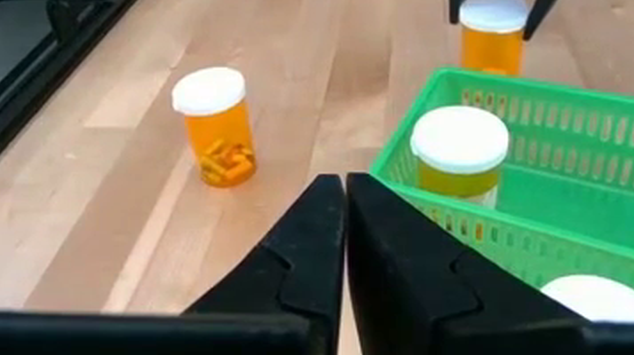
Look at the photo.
Operator: With 12 o'clock as straight ahead, which is closer to the direction of the white cap at (460,137) for a viewer at the camera looking where it looks: 3 o'clock or 9 o'clock?
Robot: 3 o'clock
Operator: Suppose I mirror this picture across its horizontal axis. Would the white cap at (460,137) then appear on the left or right?
Robot: right
